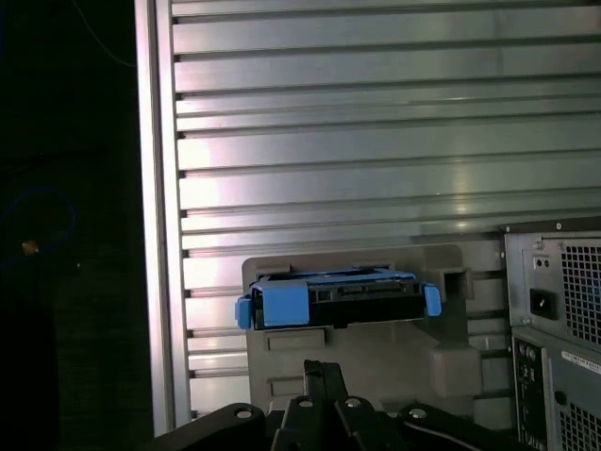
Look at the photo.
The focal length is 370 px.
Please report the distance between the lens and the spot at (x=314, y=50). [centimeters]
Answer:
Roughly 38.3 cm.
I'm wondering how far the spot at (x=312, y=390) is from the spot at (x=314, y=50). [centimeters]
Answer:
Roughly 34.8 cm.
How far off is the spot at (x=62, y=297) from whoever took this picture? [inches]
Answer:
Roughly 44.8 in.
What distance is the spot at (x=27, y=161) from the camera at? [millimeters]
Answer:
Roughly 1135 mm.
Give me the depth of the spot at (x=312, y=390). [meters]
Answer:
Roughly 0.127 m.
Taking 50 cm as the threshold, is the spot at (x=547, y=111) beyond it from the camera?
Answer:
Nope.
